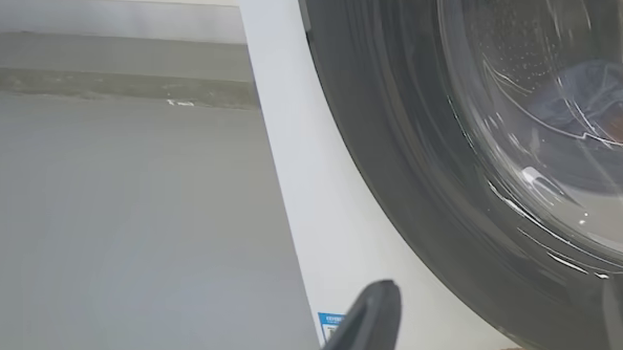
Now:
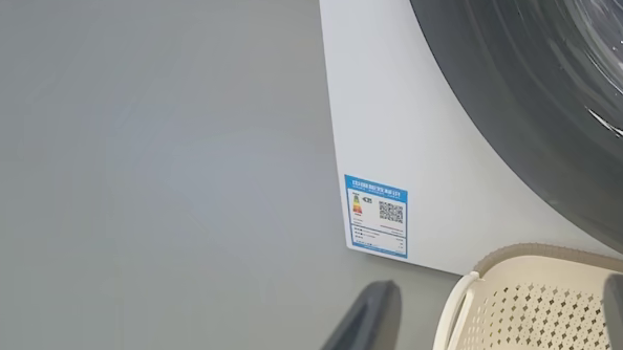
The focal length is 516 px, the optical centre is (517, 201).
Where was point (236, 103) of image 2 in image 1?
[206, 251]
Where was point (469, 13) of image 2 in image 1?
[409, 159]
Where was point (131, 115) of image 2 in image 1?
[104, 280]
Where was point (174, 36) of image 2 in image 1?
[140, 194]
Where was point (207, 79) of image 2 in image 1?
[175, 232]
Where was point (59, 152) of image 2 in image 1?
[35, 329]
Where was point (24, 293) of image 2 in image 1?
out of view
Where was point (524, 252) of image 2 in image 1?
out of view
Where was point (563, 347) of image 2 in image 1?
out of view
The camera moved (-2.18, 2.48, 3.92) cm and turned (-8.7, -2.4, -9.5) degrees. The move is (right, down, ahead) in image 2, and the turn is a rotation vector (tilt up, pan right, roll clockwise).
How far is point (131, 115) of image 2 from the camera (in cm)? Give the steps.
Same point in image 1: (104, 280)
Lens distortion: too large to triangulate
Depth by eye ~ 66.7 cm
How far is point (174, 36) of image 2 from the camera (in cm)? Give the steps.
Same point in image 1: (140, 194)
Lens distortion: too large to triangulate
Depth by eye ~ 77.0 cm
